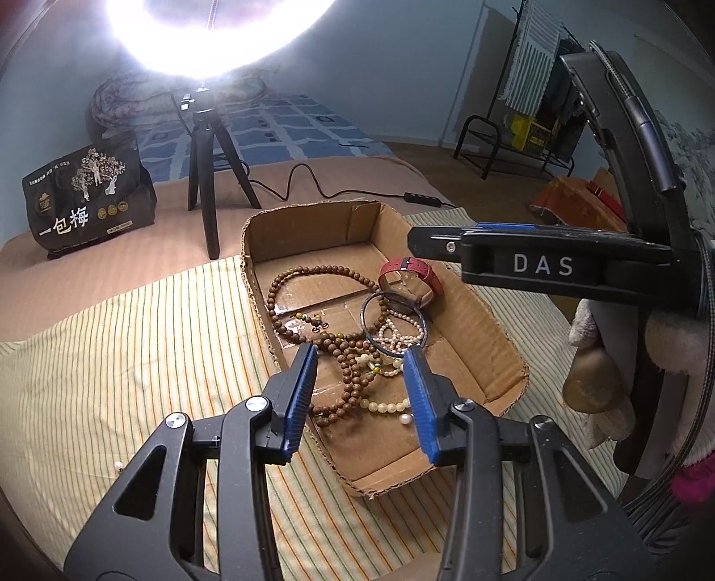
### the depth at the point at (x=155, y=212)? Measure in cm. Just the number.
34.0

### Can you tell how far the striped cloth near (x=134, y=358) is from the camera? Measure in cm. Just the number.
18.8

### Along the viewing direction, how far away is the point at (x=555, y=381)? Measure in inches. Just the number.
9.7

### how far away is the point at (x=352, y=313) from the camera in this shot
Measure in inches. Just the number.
10.5

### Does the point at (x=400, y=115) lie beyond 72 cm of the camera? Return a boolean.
true

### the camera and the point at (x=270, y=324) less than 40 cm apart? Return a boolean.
true

